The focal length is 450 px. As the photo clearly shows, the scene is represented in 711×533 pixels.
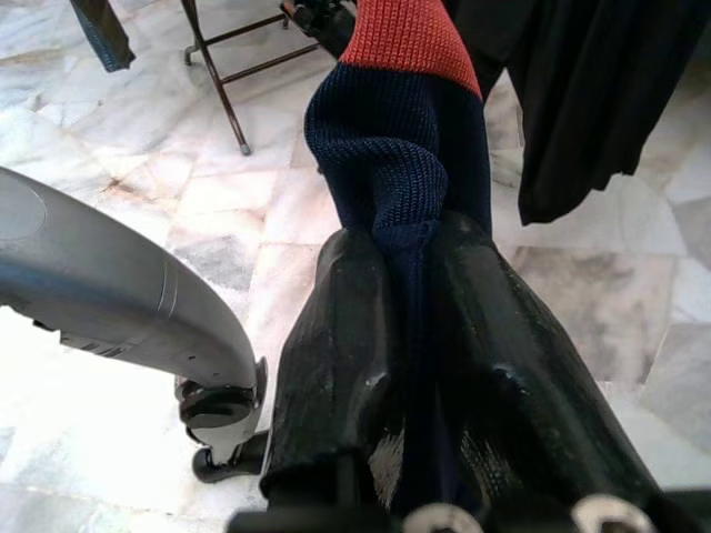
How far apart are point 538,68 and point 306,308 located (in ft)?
2.250

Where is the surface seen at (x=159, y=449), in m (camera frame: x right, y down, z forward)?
(-0.348, 0.328, 0.759)

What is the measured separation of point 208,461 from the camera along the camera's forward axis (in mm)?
692

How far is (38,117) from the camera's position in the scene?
4.269 feet

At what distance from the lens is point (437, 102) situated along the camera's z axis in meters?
0.086

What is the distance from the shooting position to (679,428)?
0.722m

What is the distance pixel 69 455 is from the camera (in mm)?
766

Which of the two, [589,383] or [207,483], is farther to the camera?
[207,483]

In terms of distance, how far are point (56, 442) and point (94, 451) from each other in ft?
0.267

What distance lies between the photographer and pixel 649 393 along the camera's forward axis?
757 mm

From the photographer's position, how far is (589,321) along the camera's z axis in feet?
2.746

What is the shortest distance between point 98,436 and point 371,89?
91.0 centimetres

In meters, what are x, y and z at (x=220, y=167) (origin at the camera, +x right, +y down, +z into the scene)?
(-0.351, -0.233, 1.109)

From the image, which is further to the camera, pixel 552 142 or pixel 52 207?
pixel 552 142

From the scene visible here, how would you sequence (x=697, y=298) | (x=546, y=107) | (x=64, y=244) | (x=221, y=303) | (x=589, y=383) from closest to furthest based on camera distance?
(x=589, y=383)
(x=64, y=244)
(x=221, y=303)
(x=546, y=107)
(x=697, y=298)

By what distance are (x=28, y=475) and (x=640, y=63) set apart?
45.70 inches

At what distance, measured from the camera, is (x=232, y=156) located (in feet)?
3.702

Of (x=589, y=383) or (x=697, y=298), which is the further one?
(x=697, y=298)

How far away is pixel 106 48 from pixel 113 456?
2.670 feet

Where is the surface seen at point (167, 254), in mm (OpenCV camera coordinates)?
(-150, -4, 341)

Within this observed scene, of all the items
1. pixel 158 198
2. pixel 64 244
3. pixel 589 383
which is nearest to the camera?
pixel 589 383

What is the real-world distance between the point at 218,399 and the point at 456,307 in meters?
0.415

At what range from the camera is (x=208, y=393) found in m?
0.425
